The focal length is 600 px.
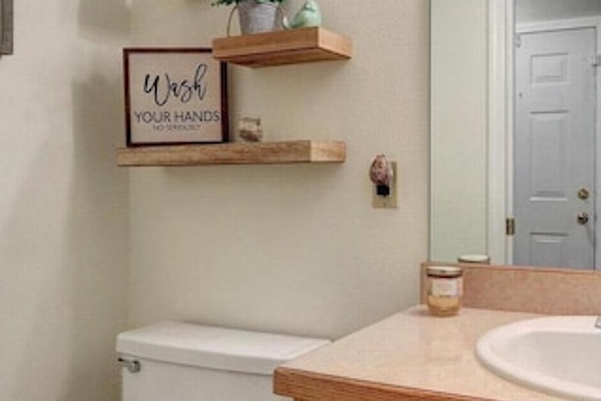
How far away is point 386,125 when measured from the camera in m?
1.45

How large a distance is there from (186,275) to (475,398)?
3.93 feet

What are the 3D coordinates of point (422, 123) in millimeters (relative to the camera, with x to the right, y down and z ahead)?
(294, -183, 1403)

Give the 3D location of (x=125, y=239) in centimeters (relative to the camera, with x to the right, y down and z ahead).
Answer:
(-51, 11, 194)

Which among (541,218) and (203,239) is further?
(203,239)

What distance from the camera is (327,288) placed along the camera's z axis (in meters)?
1.57

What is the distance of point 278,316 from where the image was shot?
166 centimetres

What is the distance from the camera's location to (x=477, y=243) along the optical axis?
133cm

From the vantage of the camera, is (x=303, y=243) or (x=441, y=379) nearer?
(x=441, y=379)

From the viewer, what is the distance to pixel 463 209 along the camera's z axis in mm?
1351

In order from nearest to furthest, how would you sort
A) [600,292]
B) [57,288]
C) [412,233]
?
[600,292] < [412,233] < [57,288]

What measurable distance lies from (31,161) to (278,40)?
0.74 m

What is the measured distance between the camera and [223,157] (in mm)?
1561

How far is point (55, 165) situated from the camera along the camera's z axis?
174cm

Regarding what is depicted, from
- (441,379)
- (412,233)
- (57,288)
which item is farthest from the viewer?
(57,288)

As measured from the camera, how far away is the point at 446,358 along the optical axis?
0.96 m

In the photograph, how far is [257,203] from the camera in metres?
1.68

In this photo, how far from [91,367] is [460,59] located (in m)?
1.35

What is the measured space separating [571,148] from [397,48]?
0.48 m

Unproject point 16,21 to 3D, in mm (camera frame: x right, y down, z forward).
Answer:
(-696, -449, 1620)

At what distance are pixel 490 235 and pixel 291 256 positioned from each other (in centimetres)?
55

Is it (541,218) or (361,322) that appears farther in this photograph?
(361,322)

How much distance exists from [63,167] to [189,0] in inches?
23.1
